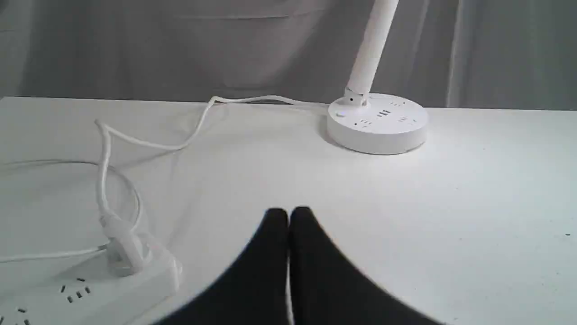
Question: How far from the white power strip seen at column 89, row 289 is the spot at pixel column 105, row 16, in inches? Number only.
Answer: 50.4

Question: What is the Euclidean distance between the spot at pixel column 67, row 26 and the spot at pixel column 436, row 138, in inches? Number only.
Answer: 51.2

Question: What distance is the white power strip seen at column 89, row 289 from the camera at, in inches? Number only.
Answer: 12.2

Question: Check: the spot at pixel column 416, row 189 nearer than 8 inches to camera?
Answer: nope

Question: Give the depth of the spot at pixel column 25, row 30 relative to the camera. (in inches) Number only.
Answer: 50.7

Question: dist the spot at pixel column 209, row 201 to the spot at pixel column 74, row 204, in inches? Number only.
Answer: 6.1

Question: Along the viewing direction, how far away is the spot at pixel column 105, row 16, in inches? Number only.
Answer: 54.5

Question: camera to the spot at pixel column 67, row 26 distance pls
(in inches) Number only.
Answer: 54.6

